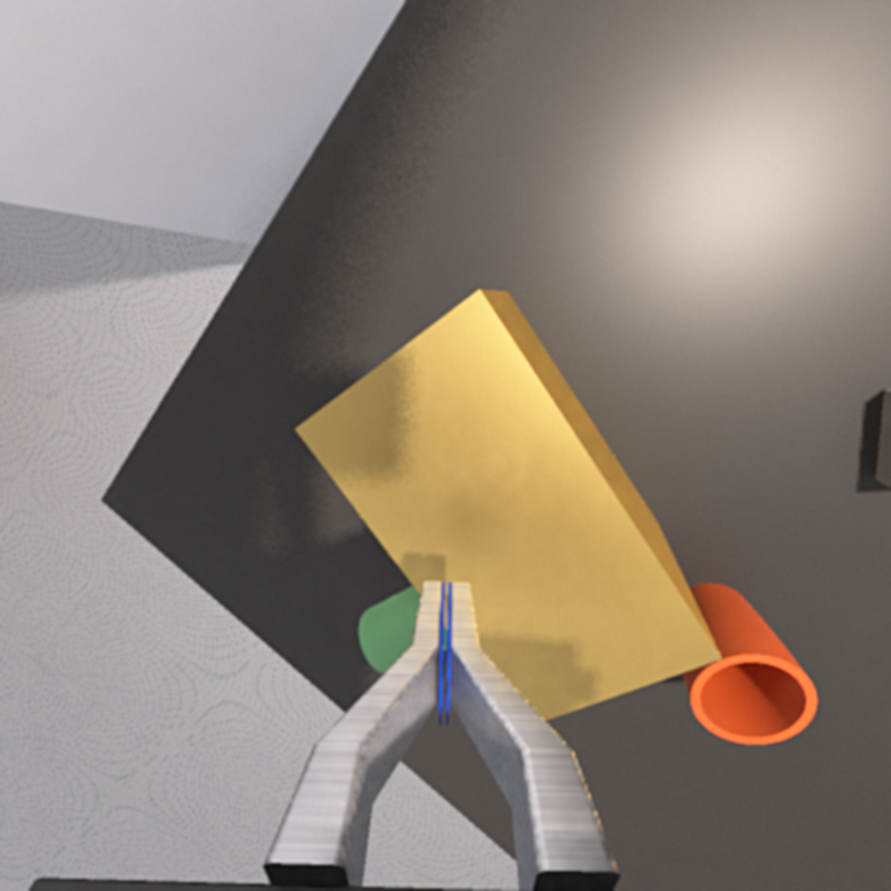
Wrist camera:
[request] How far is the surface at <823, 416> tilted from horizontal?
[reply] 0°
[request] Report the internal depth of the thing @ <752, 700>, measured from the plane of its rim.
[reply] 0.053 meters
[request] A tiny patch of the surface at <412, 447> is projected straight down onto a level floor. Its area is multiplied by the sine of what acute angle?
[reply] 90°
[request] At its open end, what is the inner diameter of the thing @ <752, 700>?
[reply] 0.039 meters
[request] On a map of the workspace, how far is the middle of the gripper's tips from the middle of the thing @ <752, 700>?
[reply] 0.138 meters
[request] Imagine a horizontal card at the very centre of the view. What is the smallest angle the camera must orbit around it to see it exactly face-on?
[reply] 21°
